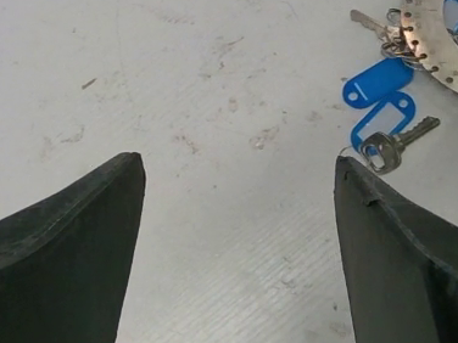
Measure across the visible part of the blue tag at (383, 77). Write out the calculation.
Real size: about 4.6 cm
Opposite edges: (345, 100), (406, 65)
Apparent size = sqrt((406 - 345)^2 + (100 - 65)^2) = 70 px
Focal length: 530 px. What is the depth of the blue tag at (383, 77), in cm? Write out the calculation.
Depth = focal length * real size / apparent size = 530 * 4.6 / 70 = 34.8 cm
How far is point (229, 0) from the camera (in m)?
0.39
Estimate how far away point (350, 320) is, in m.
0.29
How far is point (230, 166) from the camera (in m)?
0.34
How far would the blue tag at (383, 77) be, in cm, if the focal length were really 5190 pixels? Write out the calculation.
Depth = focal length * real size / apparent size = 5190 * 4.6 / 70 = 341.1 cm
